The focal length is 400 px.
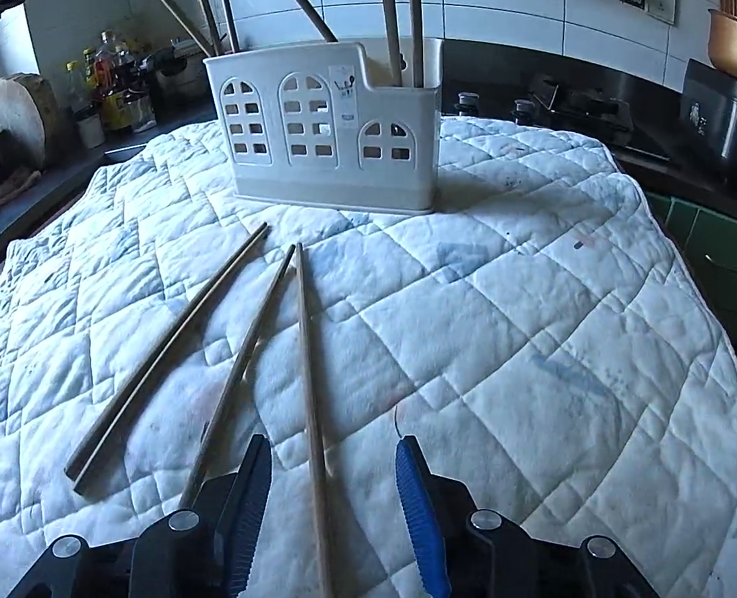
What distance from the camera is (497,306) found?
0.239 m

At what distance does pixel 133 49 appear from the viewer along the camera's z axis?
35.67 inches

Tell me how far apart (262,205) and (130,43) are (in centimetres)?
110.4

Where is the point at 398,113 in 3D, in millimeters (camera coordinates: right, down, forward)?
(24, -138, 273)

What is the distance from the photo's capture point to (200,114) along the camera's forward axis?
31.83 inches

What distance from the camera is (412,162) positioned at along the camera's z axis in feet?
0.976

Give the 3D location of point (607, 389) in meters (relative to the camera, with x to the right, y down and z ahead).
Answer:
(0.132, 0.045, 0.186)

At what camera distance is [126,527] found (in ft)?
0.435

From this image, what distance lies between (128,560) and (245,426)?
0.120 meters

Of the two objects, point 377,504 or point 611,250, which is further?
point 611,250

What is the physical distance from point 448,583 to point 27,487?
0.221m

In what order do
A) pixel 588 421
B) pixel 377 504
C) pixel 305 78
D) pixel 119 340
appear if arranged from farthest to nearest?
pixel 305 78 → pixel 119 340 → pixel 588 421 → pixel 377 504

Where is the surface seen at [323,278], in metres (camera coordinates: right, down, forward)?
(-0.029, -0.013, 0.262)

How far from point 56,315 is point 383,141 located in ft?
0.958

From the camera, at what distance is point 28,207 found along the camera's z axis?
543 mm

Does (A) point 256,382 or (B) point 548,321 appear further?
(B) point 548,321

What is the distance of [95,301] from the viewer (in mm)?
258

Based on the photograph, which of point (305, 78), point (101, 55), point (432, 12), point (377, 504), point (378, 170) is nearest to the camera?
point (377, 504)

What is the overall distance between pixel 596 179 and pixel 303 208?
33.1cm

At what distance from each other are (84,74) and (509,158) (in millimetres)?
1066

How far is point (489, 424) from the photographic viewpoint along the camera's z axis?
17.7cm

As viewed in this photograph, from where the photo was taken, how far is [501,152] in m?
0.442

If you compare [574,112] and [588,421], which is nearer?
[588,421]
